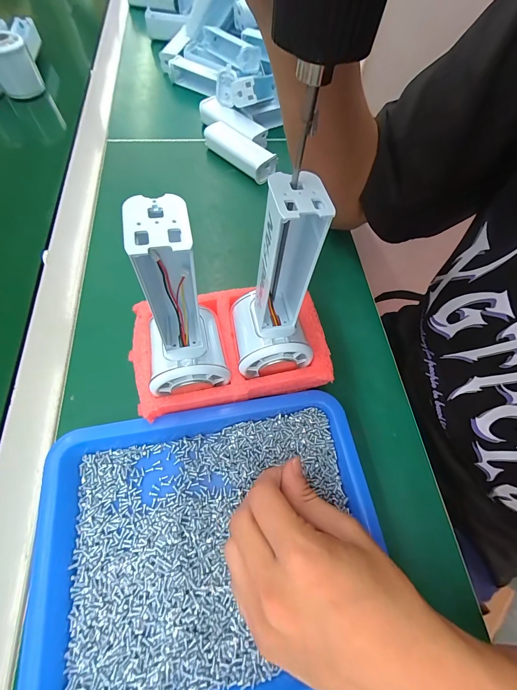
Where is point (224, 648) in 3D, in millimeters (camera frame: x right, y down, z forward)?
(-20, 182, 180)

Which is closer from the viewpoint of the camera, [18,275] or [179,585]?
[179,585]

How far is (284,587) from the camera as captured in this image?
13.3cm

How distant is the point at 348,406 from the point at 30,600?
0.261m

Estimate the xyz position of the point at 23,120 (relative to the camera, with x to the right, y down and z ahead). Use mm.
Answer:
(-383, -365, 488)

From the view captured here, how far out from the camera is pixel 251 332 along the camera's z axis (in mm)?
219

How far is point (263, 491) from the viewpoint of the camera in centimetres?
16.6

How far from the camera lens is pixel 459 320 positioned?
0.262m

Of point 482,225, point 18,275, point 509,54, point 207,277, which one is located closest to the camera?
point 509,54

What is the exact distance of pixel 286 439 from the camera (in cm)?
23.8

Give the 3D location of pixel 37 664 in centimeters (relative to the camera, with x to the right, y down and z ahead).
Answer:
(-12.9, 18.6, 17.4)

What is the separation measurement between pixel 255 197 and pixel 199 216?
0.077 metres

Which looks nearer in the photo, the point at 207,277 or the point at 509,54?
the point at 509,54

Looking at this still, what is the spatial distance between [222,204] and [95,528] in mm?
353

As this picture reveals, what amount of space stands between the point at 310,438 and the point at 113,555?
0.517 feet

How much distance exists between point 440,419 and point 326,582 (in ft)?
0.700

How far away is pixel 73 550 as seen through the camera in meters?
0.201

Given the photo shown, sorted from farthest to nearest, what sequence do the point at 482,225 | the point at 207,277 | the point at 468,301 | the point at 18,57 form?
the point at 18,57, the point at 207,277, the point at 468,301, the point at 482,225

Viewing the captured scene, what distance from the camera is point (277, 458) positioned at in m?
0.234

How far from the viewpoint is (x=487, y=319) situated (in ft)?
0.791

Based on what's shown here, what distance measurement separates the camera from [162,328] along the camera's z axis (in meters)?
0.200

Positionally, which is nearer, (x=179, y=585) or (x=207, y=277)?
(x=179, y=585)

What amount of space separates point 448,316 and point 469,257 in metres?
0.055
